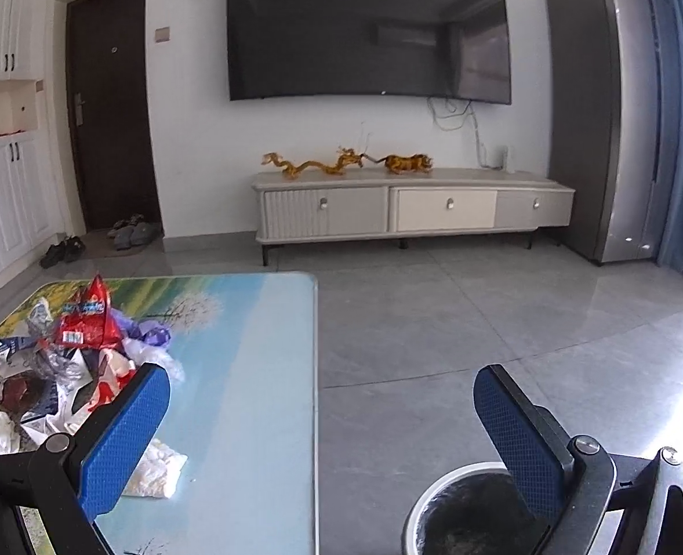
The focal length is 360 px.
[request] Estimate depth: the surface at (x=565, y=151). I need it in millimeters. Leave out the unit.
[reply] 1796
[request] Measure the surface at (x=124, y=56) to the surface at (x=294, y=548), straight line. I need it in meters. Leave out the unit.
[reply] 2.896
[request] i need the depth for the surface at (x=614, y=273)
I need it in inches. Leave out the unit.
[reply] 62.6
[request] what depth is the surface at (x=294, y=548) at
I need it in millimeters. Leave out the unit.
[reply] 199
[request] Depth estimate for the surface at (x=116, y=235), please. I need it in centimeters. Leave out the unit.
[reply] 203.5
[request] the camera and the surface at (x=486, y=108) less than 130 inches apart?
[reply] yes
